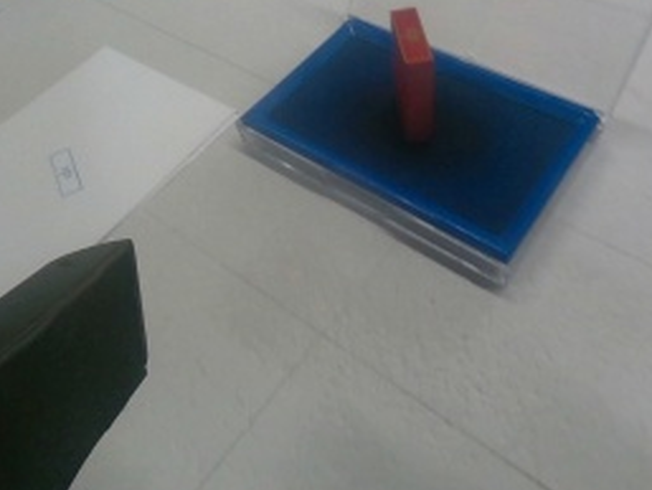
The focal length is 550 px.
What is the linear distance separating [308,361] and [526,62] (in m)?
0.180

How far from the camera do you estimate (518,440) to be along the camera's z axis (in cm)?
17.6

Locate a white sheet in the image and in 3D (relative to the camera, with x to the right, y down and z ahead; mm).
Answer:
(36,181), at (-136, -30, 268)

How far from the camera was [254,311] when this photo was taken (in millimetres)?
214

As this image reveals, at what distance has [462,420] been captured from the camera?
181 millimetres

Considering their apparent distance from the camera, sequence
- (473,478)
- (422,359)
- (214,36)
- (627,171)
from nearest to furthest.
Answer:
(473,478) → (422,359) → (627,171) → (214,36)

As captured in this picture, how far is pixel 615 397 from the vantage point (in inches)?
6.99

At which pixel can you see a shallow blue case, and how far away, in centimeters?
(488, 171), 21.4 centimeters

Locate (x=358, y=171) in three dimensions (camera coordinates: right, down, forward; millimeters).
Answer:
(14, -30, 223)

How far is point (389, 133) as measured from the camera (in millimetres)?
232

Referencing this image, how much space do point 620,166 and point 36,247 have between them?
0.253 meters

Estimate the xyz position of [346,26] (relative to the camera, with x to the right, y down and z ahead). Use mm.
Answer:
(10, -109, 270)

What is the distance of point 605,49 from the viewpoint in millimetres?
240

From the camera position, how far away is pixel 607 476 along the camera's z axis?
166mm

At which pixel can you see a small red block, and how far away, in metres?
[412, 72], 0.194 metres

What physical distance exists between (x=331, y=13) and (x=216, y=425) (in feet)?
0.737

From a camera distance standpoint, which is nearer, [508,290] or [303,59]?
[508,290]

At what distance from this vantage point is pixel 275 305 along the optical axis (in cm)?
21.4

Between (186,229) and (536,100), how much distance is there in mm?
159

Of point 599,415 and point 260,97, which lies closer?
point 599,415
